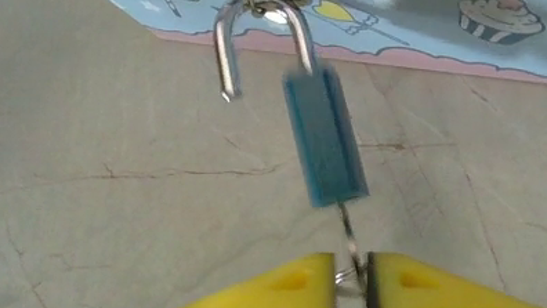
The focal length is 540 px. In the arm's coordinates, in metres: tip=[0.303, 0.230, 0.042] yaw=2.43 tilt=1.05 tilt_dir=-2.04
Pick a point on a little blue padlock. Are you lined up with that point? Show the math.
Little blue padlock: pixel (325, 137)
Spot straight below the gripper: (410, 306)
Offset right in the picture ≈ 0.000 m
Offset up in the picture ≈ 0.023 m
Picture right, in the arm's axes = (cos(yaw), sin(yaw)) = (cos(2.43), sin(2.43)) = (-0.757, 0.653)
Picture up, in the arm's axes = (-sin(yaw), cos(yaw)) = (-0.653, -0.757)
Move = offset right * picture right + offset up * picture up = 0.000 * (-0.757, 0.653) + 0.023 * (-0.653, -0.757) = (-0.015, -0.017) m
New position = tip + move = (0.303, 0.230) + (-0.015, -0.017) = (0.288, 0.213) m
Distance to move = sqrt((-0.015)^2 + (-0.017)^2) = 0.023 m
Lined up (within 0.02 m)? 0.023 >= 0.02, so no
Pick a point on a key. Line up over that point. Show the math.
Key: pixel (347, 233)
Spot straight below the gripper: (410, 306)
Offset right in the picture ≈ -0.012 m
Offset up in the picture ≈ 0.016 m
Picture right, in the arm's axes = (cos(yaw), sin(yaw)) = (cos(2.43), sin(2.43)) = (-0.757, 0.653)
Picture up, in the arm's axes = (-sin(yaw), cos(yaw)) = (-0.653, -0.757)
Move = offset right * picture right + offset up * picture up = -0.012 * (-0.757, 0.653) + 0.016 * (-0.653, -0.757) = (-0.001, -0.020) m
New position = tip + move = (0.303, 0.230) + (-0.001, -0.020) = (0.302, 0.210) m
Distance to move = sqrt((-0.001)^2 + (-0.020)^2) = 0.02002 m
Already lined up (within 0.02 m)? 0.02002 >= 0.02, so no
